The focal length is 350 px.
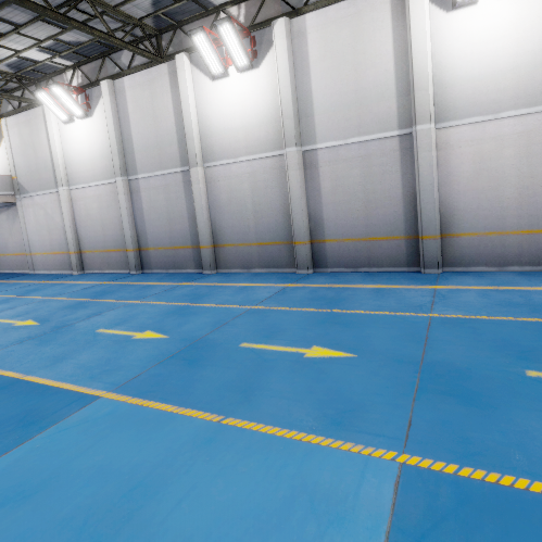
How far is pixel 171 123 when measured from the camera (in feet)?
43.1

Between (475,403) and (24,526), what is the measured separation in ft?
14.3

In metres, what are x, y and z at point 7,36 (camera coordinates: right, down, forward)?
(-9.21, -8.26, 12.24)

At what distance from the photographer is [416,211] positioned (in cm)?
965

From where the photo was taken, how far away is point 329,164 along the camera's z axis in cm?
1056

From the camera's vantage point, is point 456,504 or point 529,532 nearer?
point 529,532

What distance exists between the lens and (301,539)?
266cm

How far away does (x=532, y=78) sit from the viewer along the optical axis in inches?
301

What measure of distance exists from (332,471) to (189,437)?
1.63 meters

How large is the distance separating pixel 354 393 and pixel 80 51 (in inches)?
648

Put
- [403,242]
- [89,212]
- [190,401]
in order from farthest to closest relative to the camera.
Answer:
1. [89,212]
2. [403,242]
3. [190,401]

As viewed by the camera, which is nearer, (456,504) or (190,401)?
(456,504)

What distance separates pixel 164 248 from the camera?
48.1 ft

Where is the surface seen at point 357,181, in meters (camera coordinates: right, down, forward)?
(2.67, -2.75, 10.26)

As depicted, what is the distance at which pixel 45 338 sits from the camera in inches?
319

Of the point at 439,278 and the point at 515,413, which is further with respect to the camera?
the point at 439,278

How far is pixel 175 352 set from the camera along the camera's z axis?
6369mm

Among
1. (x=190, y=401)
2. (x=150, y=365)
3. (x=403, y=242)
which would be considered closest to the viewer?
(x=190, y=401)

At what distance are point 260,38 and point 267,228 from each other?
6195 mm

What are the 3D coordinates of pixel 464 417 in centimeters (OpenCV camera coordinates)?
(203, 152, 363)

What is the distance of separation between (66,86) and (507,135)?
57.0ft

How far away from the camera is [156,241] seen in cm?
1479

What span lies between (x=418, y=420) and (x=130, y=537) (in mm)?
2762
